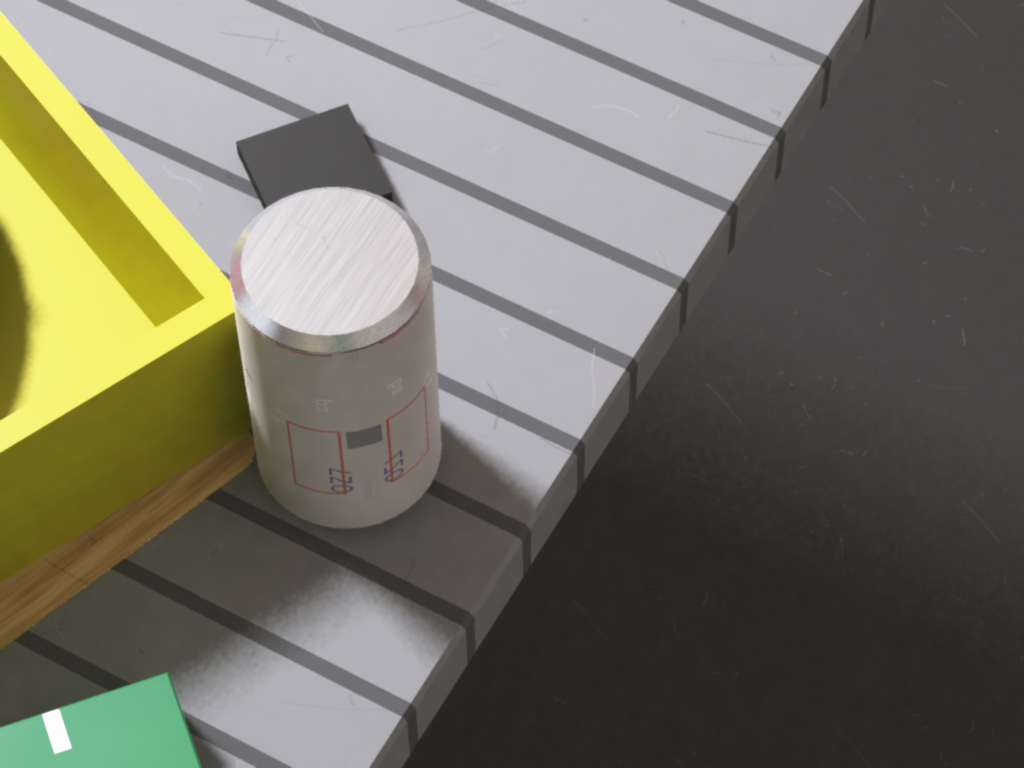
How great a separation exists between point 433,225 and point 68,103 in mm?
149

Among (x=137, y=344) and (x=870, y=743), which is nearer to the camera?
(x=137, y=344)

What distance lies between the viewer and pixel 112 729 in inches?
39.67

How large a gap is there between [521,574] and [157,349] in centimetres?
16.1

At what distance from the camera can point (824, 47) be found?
1194 mm

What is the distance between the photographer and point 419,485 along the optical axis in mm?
1073

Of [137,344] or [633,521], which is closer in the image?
[137,344]

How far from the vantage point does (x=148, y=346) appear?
1.03 metres

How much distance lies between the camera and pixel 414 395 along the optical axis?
1024 millimetres

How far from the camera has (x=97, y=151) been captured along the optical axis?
1.08 m

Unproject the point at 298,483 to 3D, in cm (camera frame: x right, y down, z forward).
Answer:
(-7.4, 3.4, 105.5)

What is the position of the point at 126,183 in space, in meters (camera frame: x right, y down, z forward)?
(-0.135, -0.070, 1.068)

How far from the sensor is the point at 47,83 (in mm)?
1093

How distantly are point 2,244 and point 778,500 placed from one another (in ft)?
3.40

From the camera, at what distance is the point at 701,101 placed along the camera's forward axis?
1181mm

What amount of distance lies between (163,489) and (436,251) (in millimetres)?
141

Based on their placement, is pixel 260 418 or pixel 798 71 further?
pixel 798 71
